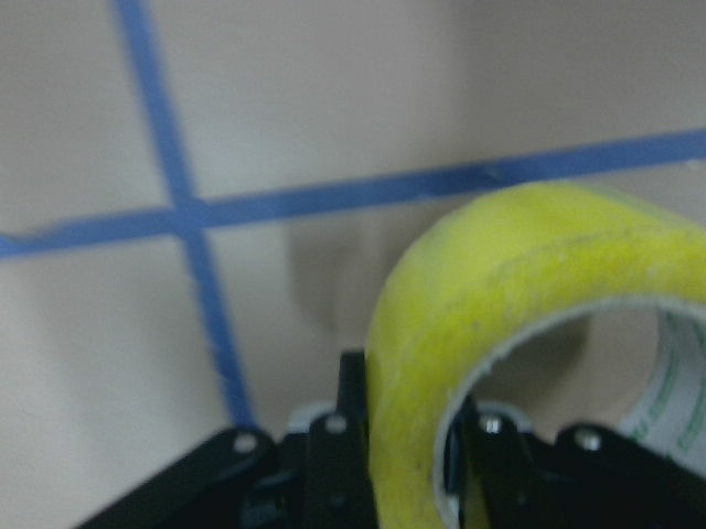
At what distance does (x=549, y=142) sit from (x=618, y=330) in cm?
7.2

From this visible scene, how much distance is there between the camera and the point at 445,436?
0.370ft

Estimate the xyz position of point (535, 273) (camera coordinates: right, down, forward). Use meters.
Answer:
(0.034, 0.002, 0.101)

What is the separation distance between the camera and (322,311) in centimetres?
16.6

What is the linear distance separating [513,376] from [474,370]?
81mm

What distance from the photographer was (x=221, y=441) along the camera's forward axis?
10.7 cm

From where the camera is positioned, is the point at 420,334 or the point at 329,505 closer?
the point at 329,505

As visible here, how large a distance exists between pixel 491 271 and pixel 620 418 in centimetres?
12.6

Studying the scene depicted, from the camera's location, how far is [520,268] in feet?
0.333

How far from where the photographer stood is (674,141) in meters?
0.161

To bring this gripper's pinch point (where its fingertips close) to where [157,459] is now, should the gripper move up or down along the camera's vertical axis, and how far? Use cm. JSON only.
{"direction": "down", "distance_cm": 3.1}

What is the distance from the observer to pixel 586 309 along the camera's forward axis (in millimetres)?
104

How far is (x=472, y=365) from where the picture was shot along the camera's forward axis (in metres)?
0.107

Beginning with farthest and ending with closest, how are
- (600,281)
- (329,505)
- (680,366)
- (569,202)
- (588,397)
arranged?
1. (588,397)
2. (680,366)
3. (569,202)
4. (600,281)
5. (329,505)

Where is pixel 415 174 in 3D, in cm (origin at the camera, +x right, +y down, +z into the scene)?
(1.6, -2.6, 15.5)

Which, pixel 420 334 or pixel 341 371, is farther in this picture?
pixel 341 371

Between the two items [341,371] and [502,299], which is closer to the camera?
[502,299]

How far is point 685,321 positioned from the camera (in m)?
0.150

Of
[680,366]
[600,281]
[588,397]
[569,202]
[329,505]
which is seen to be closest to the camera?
[329,505]

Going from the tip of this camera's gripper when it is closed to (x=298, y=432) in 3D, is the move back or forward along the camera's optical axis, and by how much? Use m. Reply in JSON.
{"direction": "back", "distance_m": 0.047}

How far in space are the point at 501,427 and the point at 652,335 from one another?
100 millimetres

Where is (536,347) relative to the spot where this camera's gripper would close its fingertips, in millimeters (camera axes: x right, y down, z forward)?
(49, -9, 19)

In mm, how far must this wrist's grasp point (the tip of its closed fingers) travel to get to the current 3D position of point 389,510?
46

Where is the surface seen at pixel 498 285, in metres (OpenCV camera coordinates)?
(0.027, 0.005, 0.102)

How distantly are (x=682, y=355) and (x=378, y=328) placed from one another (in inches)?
3.63

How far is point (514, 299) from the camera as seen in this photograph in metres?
0.102

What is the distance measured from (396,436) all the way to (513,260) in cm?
4.6
